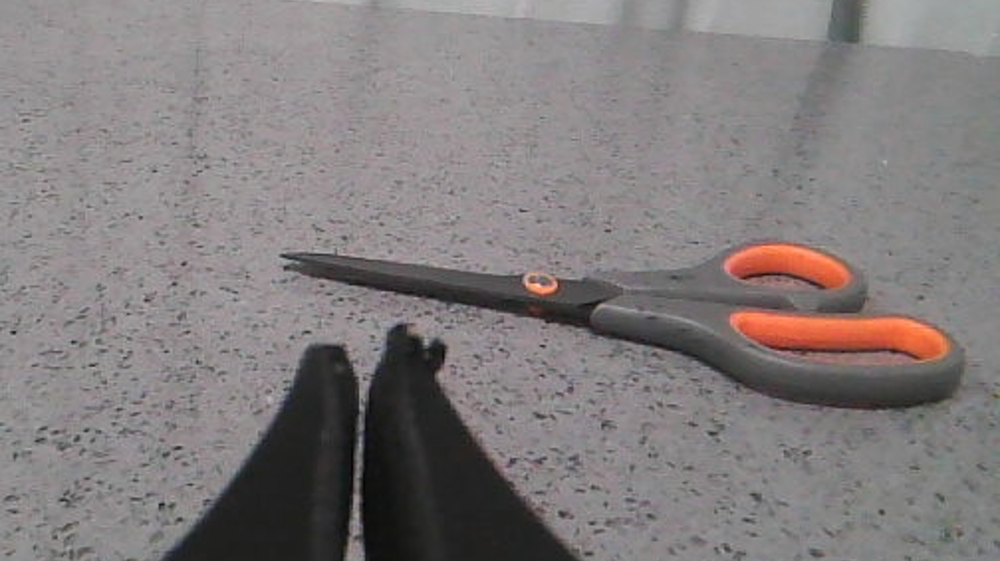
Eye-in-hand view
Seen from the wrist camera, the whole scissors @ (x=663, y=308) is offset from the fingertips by 92mm to the right.
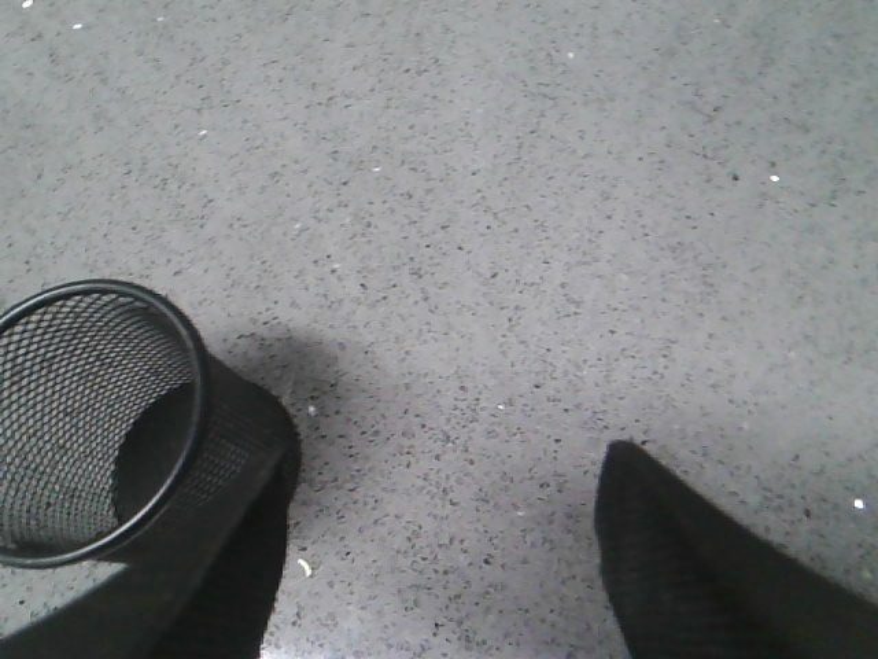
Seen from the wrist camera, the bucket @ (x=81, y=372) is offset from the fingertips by 137mm to the left.
